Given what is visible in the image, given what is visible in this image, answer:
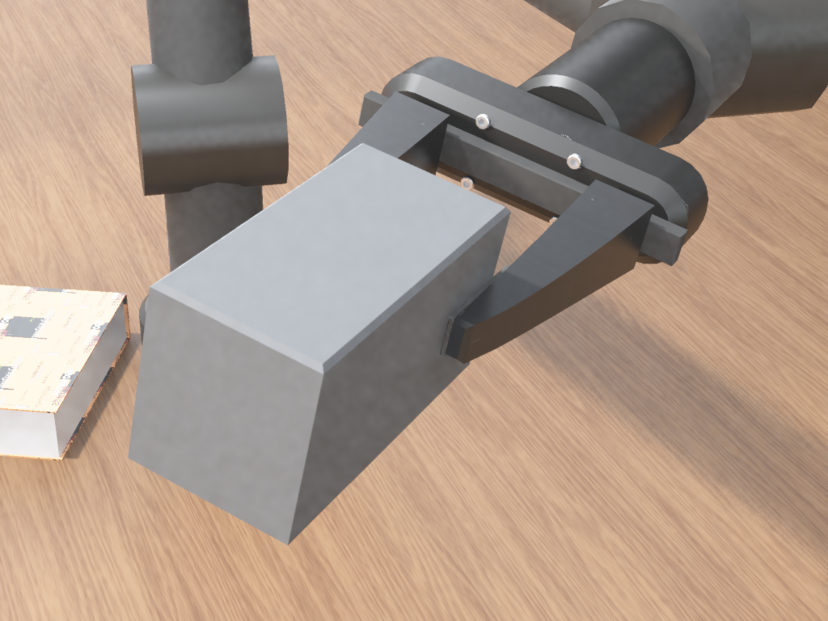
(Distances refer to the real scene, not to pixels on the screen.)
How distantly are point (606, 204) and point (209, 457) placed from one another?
0.163 meters

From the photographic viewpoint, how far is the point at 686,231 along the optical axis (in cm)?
50.6

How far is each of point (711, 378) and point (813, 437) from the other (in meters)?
0.083

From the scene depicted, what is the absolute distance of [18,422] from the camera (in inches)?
35.98

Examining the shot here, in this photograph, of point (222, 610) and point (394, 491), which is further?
point (394, 491)

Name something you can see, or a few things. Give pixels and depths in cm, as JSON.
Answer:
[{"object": "block", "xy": [309, 337], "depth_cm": 37.9}]

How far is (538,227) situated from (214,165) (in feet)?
1.094

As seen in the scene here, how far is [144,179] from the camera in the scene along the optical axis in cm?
92.5

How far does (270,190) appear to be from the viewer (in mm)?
1242

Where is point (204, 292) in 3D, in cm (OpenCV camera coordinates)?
(-5.0, -0.4, 38.6)

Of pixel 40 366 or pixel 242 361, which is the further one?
pixel 40 366

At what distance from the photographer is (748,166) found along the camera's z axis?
1.285 meters

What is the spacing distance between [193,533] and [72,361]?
0.500ft

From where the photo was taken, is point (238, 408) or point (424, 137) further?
point (424, 137)

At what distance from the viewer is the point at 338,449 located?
15.91 inches

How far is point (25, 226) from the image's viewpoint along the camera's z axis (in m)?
1.186

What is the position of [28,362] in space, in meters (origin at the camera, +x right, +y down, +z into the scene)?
(-0.229, 0.031, 0.952)

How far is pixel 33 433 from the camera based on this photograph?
0.916 metres
